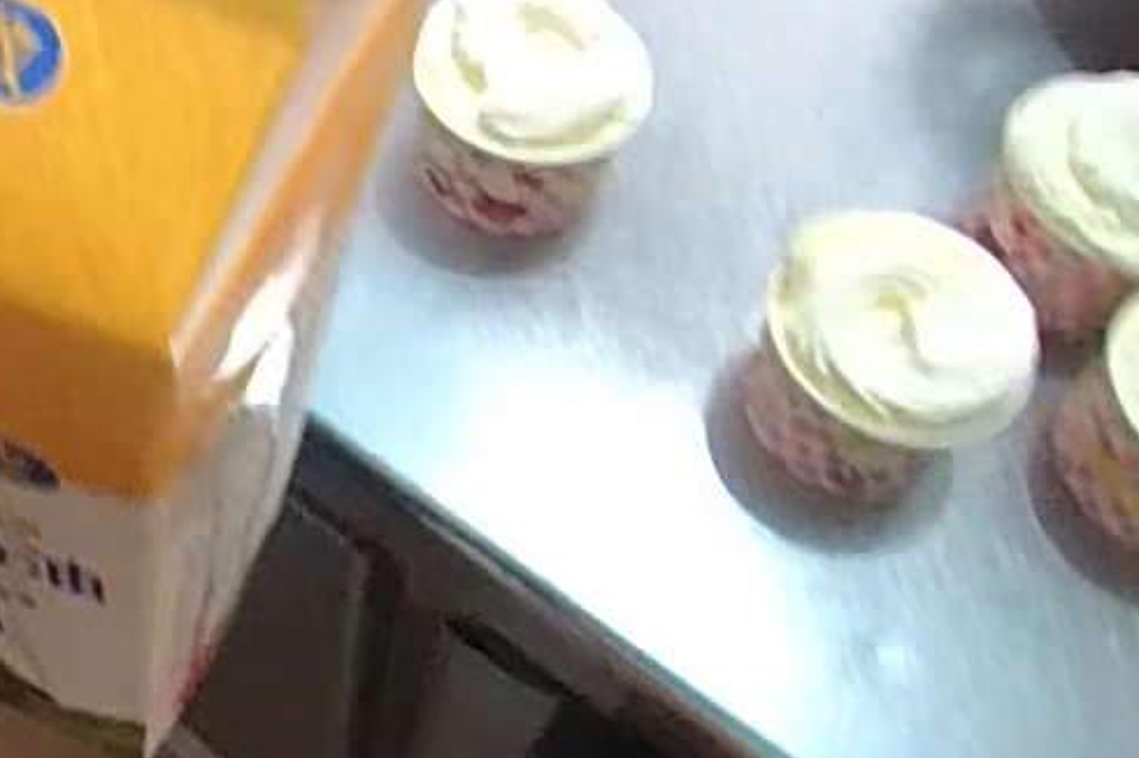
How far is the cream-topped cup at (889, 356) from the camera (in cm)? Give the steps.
Edge pixels: (744, 365), (1039, 365)
Actual span ≈ 9.5 cm
Span in pixels = 1039 - 744 = 295 px
Focal length ≈ 1340 px
Depth = focal length × actual span / span in pixels = 1340 × 9.5 / 295 = 43.2 cm
